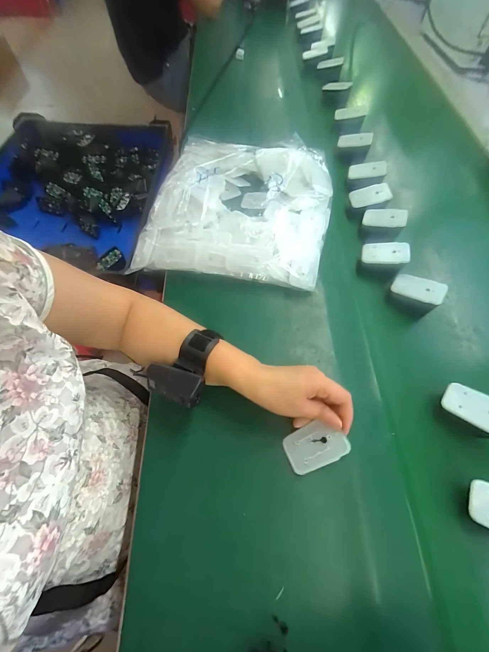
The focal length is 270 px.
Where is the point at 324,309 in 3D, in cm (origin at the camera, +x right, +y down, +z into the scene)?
(12.1, -2.5, 40.9)

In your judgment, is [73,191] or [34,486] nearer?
[34,486]

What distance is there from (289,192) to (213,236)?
172 millimetres

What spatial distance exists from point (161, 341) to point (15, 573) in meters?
0.217

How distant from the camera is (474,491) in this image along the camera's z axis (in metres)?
0.291

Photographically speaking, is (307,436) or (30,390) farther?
(307,436)

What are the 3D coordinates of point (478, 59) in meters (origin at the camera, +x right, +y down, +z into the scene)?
(0.580, -0.661, 0.671)

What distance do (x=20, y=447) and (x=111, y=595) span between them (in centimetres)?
29.5

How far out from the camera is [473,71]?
68.1 cm

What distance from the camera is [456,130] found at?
29.94 inches

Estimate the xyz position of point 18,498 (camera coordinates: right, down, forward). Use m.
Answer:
(-0.168, 0.128, 0.201)

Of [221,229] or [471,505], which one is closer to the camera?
[471,505]

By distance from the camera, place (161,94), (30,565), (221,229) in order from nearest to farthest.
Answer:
(30,565) → (221,229) → (161,94)

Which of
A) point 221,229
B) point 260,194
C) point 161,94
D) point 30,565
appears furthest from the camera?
point 161,94

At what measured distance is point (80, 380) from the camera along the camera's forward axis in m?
0.259

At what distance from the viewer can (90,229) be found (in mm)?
660

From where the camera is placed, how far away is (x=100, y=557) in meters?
0.321

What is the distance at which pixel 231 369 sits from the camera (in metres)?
0.297

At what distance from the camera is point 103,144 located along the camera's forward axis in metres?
0.741

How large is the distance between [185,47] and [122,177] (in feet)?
1.887

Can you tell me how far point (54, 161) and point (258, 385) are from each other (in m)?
0.827

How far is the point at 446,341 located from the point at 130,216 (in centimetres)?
71.9

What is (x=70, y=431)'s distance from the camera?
242 mm
